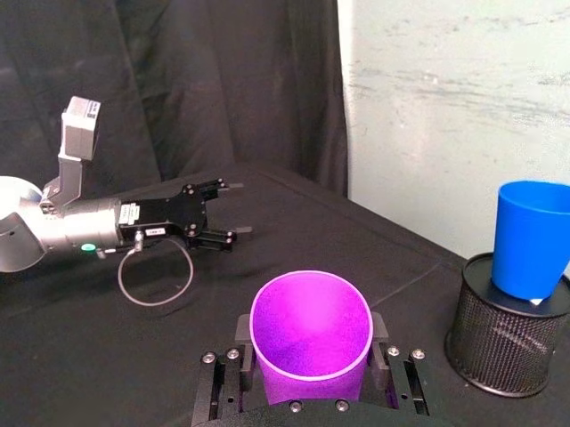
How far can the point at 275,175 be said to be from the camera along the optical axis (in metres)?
0.82

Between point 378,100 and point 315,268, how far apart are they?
591 millimetres

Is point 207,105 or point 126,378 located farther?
point 207,105

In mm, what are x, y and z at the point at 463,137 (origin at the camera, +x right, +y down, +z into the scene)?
(373, -160, 726)

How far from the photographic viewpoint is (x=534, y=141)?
23.95 inches

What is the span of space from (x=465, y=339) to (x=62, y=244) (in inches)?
16.60

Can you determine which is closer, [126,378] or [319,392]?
[319,392]

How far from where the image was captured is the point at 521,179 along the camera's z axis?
2.122ft

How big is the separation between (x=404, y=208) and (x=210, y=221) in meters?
0.55

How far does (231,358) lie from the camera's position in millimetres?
138

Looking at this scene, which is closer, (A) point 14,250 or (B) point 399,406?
(B) point 399,406

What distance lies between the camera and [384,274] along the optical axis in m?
0.47

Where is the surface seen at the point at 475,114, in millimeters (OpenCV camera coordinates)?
(377, -198, 688)

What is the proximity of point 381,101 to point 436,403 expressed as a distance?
88.0 cm

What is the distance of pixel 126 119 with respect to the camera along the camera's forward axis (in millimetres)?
744

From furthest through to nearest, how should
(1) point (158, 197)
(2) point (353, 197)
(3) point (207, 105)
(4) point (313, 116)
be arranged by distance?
(2) point (353, 197), (4) point (313, 116), (3) point (207, 105), (1) point (158, 197)

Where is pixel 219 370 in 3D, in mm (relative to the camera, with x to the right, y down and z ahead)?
(-26, 62, 139)

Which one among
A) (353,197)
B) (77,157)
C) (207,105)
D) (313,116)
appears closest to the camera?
(77,157)

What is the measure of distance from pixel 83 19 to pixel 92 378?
0.63m

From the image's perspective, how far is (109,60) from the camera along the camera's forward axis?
27.15 inches

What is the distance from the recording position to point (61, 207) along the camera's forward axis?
367 millimetres

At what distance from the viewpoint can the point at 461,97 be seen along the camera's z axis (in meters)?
0.70

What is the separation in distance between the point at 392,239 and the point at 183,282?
0.32 metres
